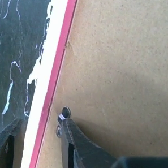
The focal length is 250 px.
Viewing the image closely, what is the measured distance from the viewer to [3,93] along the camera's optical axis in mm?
262

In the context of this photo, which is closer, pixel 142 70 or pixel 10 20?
pixel 142 70

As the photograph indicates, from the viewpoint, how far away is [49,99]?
0.172m

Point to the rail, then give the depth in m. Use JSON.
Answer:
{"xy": [58, 45], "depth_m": 0.159}

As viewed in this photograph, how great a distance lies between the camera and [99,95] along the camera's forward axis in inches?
5.38

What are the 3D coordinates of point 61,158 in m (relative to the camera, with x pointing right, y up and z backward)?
(-0.016, -0.051, -0.165)

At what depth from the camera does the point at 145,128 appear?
11.6 centimetres

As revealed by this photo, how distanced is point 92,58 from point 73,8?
3.4 cm

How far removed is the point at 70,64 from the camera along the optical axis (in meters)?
0.154

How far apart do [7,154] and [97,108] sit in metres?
0.056

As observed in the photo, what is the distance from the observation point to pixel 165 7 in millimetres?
106

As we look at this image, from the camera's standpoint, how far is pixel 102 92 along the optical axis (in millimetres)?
135

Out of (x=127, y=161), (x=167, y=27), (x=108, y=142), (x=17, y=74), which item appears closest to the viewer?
(x=127, y=161)

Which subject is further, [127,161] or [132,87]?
[132,87]

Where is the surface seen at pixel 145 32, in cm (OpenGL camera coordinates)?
(2.7, 2.2, -11.4)

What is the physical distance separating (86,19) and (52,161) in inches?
3.93

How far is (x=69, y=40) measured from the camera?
6.03 inches

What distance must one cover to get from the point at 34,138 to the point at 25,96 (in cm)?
5.0
